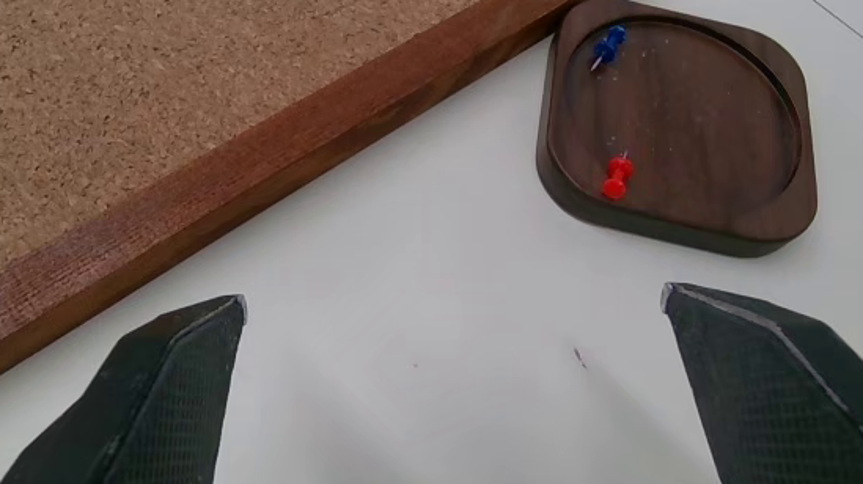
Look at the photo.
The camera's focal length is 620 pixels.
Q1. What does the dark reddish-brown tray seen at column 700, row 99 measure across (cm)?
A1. around 8.9 centimetres

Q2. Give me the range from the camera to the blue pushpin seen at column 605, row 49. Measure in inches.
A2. around 8.4 inches

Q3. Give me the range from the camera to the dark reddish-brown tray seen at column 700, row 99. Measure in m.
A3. around 0.210 metres

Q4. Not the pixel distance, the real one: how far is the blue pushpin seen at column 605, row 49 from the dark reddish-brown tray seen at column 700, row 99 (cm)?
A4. around 3.6 centimetres

